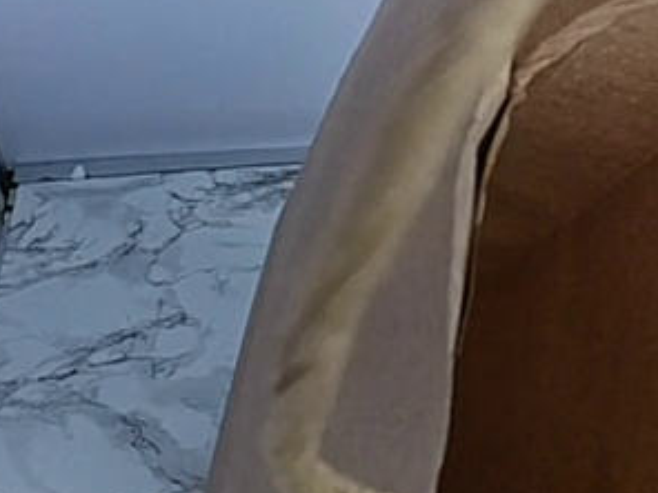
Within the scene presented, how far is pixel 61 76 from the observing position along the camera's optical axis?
2.077 feet

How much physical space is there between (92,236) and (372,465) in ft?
1.858

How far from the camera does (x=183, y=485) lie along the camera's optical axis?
493 mm

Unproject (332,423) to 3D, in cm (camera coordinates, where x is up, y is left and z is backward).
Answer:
(-2.9, 0.0, -12.0)

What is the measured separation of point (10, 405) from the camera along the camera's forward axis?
1.723ft

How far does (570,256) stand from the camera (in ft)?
0.845

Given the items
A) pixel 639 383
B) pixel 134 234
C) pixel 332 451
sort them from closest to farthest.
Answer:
pixel 332 451
pixel 639 383
pixel 134 234

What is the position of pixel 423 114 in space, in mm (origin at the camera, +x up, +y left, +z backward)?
(22, -16, -125)

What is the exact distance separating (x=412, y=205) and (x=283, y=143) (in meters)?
0.608

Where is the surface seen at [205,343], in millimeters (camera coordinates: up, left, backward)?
(-73, 94, -565)

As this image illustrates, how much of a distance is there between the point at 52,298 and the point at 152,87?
0.207 m

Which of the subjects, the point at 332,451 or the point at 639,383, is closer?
the point at 332,451

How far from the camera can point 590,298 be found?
24.4cm

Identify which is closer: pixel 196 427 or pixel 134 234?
pixel 196 427

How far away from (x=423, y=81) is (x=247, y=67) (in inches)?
21.40

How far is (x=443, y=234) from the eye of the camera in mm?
106

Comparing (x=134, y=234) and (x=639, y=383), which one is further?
(x=134, y=234)

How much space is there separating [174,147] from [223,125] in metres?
0.055

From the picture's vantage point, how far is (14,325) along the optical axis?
1.875ft

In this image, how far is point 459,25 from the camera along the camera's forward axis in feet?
0.421

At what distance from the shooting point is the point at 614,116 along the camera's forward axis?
216 mm

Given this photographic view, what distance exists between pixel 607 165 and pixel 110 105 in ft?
1.735

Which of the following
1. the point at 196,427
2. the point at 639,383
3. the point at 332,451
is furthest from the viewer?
the point at 196,427
